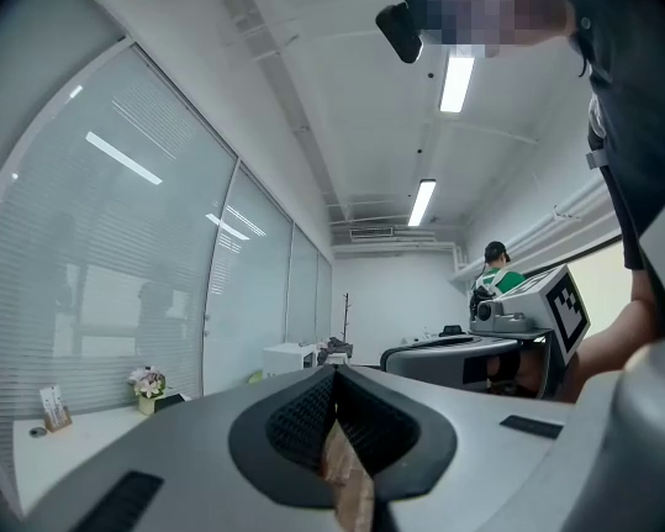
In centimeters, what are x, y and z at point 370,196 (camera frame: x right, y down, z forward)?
(70.3, -128.4, 331.1)

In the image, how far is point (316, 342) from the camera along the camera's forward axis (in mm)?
2802

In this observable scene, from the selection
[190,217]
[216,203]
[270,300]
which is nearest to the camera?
[190,217]

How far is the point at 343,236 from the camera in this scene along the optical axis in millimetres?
4268

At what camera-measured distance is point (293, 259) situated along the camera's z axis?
2213mm

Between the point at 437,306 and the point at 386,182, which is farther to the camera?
the point at 437,306

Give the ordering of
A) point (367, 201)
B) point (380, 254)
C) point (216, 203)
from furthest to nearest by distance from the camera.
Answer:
point (380, 254) → point (367, 201) → point (216, 203)

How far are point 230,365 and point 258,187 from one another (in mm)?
1480

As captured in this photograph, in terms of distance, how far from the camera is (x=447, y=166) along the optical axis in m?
2.335

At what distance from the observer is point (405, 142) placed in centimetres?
218.1

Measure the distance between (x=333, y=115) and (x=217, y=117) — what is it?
57.71 inches

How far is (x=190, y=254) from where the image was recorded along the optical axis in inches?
35.63

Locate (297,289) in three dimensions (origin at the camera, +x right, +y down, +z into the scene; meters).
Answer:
(-0.432, 0.292, 2.290)

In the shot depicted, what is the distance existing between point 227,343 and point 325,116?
100.52 inches

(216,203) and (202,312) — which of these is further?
(216,203)

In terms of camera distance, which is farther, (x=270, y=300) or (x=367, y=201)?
(x=367, y=201)

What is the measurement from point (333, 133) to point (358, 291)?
291.3 cm

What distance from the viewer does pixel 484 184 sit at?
2.485 metres

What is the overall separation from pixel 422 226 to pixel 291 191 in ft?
9.379

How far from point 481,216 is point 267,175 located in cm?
367.7

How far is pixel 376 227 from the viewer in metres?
3.780

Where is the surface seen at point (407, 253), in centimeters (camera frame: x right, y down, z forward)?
(167.9, -28.3, 399.1)

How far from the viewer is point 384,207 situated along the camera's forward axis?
11.705 feet
